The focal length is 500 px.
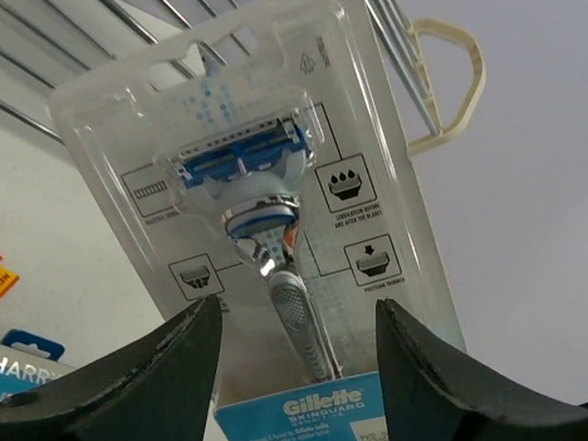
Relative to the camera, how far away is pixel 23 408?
6.7 cm

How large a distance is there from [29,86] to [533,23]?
660 millimetres

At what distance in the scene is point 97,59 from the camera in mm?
634

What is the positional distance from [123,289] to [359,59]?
1.550 ft

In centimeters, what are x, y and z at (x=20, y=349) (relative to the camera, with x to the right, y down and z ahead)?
(-22.2, 10.6, 40.3)

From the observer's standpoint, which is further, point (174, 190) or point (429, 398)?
point (174, 190)

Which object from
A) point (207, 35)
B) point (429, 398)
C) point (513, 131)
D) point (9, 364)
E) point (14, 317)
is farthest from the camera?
point (513, 131)

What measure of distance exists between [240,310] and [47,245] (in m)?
0.385

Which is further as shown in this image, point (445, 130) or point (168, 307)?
point (445, 130)

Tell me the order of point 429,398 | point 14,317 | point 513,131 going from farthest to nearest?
point 513,131, point 14,317, point 429,398

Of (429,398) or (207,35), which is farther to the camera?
(207,35)

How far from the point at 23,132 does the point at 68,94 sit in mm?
412

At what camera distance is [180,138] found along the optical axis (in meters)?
0.152

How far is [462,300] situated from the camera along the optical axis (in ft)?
2.517

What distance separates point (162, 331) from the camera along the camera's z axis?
113 millimetres

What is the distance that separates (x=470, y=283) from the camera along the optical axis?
761 mm

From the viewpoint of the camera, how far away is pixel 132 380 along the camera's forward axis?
0.277ft

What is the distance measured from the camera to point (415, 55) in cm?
60.3

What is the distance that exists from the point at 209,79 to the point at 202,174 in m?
0.028

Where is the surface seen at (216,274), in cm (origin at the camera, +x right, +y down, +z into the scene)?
(-2.6, 1.8, 16.7)

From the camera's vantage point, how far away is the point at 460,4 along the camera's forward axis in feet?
2.463

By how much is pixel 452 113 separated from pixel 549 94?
0.451 ft

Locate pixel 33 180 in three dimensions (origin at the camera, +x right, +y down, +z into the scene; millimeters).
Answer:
(-256, -39, 498)
